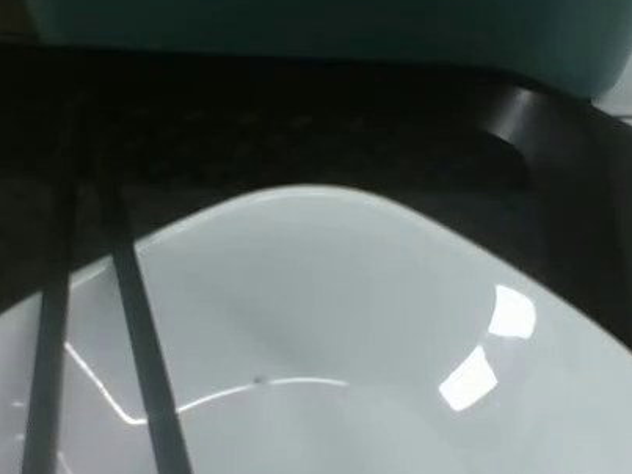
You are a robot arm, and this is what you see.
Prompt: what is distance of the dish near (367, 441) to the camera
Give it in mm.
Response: Approx. 297 millimeters.

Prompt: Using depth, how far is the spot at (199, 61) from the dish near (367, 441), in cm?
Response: Approx. 15.4 centimeters.

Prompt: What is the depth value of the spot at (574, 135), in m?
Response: Approx. 0.371 meters.

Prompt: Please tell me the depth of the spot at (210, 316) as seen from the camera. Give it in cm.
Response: Approx. 30.9 centimeters.

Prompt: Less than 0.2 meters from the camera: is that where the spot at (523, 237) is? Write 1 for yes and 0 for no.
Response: 0

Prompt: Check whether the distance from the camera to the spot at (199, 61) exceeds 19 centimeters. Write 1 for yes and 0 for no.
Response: 1

